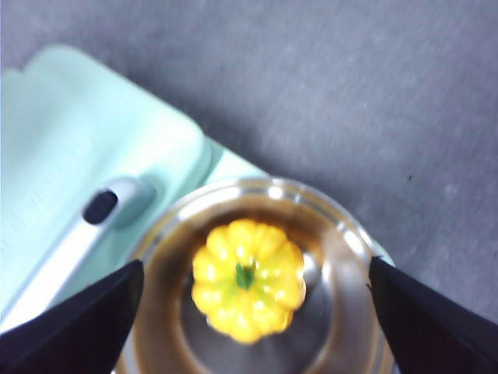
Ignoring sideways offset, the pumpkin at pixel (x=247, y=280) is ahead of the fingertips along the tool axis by 8.5 cm.
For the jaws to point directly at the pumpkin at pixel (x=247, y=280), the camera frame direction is down.
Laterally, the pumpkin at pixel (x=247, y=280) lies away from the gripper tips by 0.6 cm to the left.
